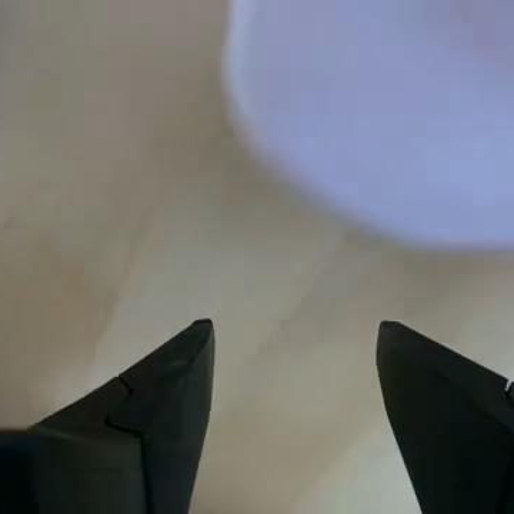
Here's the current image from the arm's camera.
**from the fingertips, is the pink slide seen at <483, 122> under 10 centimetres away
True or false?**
True.

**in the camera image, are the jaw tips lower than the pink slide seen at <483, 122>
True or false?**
True.

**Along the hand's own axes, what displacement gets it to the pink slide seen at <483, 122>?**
4.2 centimetres to the right, then 5.0 centimetres up, then 1.0 centimetres forward.

